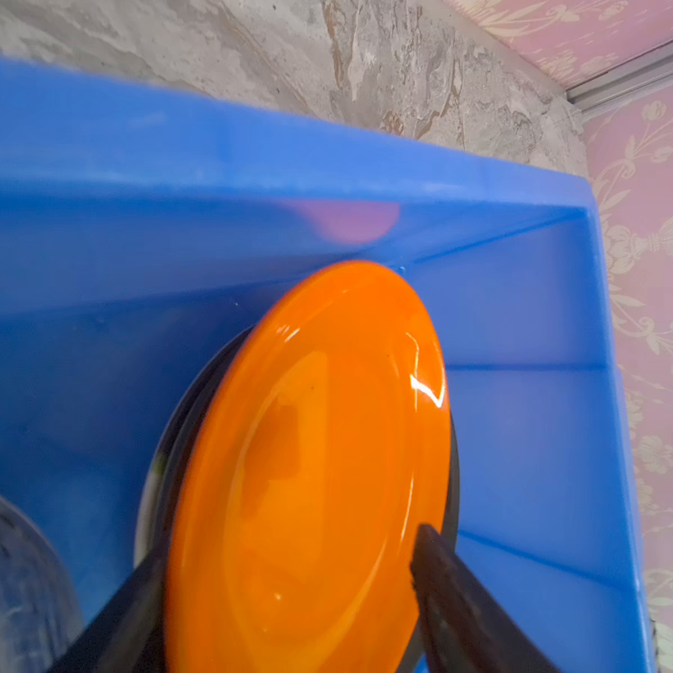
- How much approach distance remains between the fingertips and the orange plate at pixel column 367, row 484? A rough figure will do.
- 36 millimetres
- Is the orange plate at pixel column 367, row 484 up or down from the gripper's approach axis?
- Down
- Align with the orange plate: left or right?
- Right
